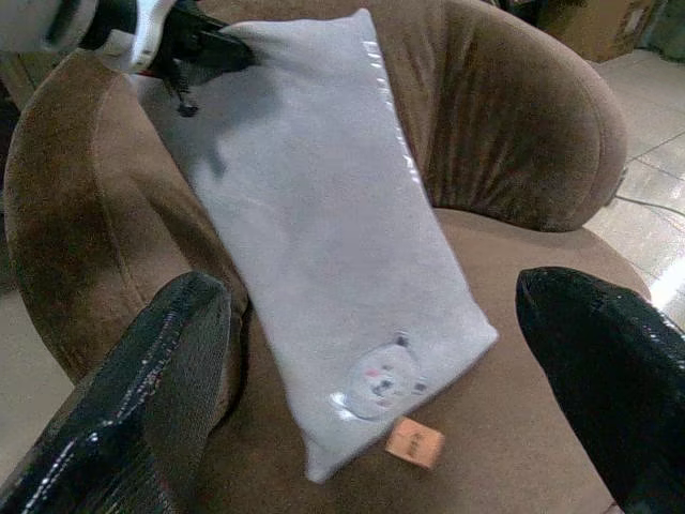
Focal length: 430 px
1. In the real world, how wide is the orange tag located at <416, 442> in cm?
Somewhere near 5.4 cm.
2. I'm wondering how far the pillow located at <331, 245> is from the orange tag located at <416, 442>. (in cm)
Somewhere around 22.4 cm.
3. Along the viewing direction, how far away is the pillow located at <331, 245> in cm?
Somewhere near 44.9 cm.
